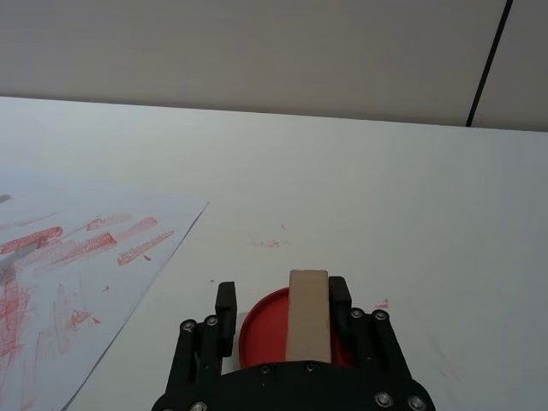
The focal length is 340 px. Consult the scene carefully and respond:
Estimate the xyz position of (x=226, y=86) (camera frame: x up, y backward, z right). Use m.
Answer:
(0.137, -0.386, -0.057)

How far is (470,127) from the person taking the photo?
327 millimetres

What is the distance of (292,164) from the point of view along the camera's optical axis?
0.981 ft

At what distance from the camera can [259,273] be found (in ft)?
0.702

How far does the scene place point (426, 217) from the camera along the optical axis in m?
0.243

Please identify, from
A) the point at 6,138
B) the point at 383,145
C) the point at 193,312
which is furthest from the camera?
the point at 6,138

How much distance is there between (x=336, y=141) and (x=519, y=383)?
22.7 cm

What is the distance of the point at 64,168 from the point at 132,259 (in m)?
0.155

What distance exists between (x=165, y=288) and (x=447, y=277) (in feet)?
0.568

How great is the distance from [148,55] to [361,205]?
0.302 m

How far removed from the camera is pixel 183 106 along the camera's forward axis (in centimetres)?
41.4

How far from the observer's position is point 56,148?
0.347m

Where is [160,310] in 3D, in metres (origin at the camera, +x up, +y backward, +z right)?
(-0.062, -0.197, -0.068)

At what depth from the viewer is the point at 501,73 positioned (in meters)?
0.313

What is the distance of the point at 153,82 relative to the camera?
1.325 ft

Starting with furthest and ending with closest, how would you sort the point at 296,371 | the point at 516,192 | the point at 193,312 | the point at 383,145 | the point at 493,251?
the point at 383,145 > the point at 516,192 > the point at 493,251 > the point at 193,312 > the point at 296,371

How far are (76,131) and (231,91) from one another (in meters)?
0.179

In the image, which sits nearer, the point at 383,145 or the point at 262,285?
the point at 262,285

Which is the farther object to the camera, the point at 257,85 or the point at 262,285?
the point at 257,85

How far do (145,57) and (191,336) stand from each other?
0.352 metres

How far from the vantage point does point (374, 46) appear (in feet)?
1.063

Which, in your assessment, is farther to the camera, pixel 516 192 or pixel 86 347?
pixel 516 192

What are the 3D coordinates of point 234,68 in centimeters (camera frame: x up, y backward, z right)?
(15.1, -37.0, -4.6)
